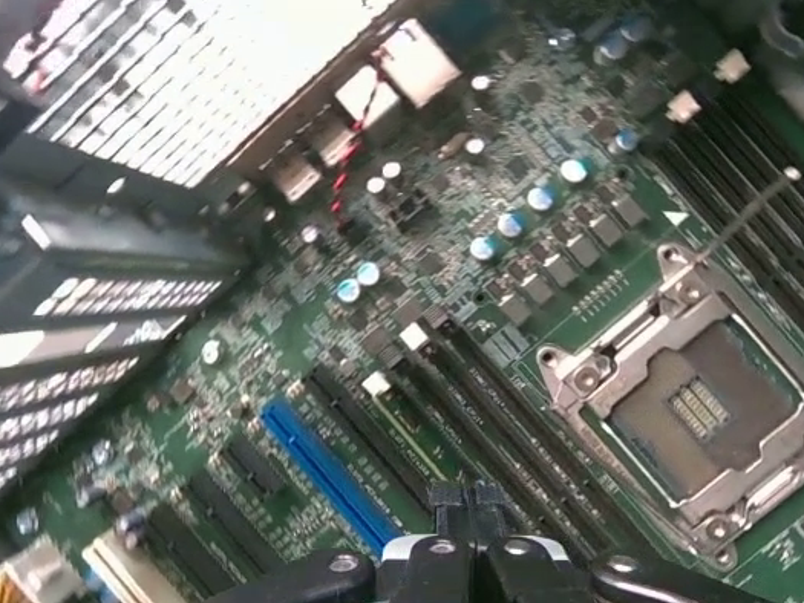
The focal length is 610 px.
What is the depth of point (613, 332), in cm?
20.7
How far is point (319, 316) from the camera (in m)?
0.22
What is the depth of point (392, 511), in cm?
22.2
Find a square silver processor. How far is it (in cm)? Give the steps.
Location: (715, 421)
Edge pixels: (620, 321), (784, 499)
Span in pixels = sqrt((784 - 620)**2 + (499 - 321)**2) = 242 px
Real span ~ 8.4 cm
Depth = focal length * real span / span in pixels = 610 * 8.4 / 242 = 21.2 cm
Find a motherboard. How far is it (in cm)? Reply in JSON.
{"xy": [545, 306], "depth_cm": 21.5}
